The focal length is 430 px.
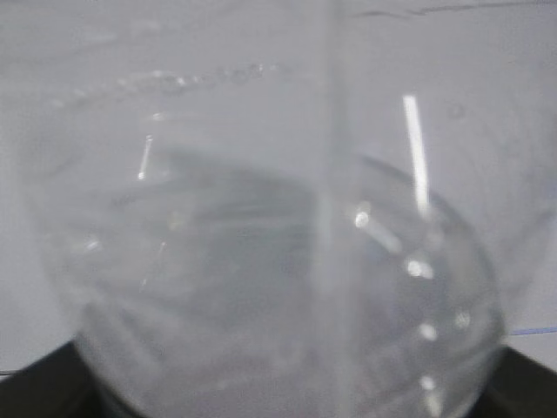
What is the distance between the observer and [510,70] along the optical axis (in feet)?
1.41

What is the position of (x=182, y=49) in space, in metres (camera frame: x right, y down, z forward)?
(-0.113, -0.165, 0.492)

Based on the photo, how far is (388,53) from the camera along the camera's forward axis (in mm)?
460

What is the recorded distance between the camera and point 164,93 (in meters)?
0.48

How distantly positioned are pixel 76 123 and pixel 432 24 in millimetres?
397

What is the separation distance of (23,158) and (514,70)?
20.31 inches

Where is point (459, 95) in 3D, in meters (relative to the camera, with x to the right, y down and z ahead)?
(0.181, -0.099, 0.437)

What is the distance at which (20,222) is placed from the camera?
44.0 cm

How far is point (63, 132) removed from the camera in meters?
0.47

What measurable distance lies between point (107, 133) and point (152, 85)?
0.240 ft

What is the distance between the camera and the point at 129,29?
0.50 m

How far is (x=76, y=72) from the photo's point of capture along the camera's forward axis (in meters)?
0.49

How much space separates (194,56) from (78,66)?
0.444 ft

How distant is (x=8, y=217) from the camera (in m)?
0.44

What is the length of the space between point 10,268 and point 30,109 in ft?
0.58

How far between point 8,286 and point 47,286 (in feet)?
0.12

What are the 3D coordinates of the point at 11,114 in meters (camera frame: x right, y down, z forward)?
(-0.298, -0.087, 0.477)

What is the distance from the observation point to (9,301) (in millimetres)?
415
